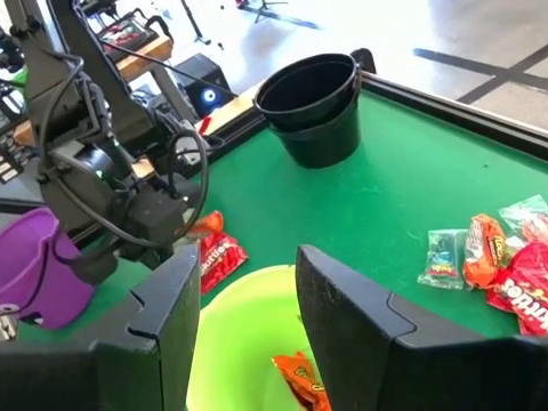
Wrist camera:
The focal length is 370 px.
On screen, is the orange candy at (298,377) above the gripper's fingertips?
No
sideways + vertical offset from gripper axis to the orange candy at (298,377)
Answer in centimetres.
Right: 6.0 centimetres, down: 21.6 centimetres
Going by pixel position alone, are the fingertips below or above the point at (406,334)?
Above
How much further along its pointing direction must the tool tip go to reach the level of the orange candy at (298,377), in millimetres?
171 millimetres
